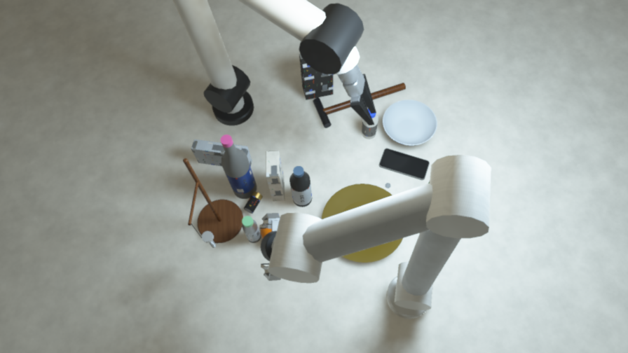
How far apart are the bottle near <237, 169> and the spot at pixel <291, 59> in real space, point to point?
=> 1.9 ft
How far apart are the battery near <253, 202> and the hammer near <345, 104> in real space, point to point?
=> 1.5 ft
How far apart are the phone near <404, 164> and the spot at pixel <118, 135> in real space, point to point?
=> 3.2 ft
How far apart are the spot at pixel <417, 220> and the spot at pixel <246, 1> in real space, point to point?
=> 2.1 ft
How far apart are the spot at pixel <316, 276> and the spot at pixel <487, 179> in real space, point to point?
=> 1.1 ft
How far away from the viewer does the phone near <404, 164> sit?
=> 5.1 ft
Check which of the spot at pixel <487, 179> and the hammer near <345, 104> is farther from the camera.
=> The hammer near <345, 104>
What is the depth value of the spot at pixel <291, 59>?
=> 5.8 ft
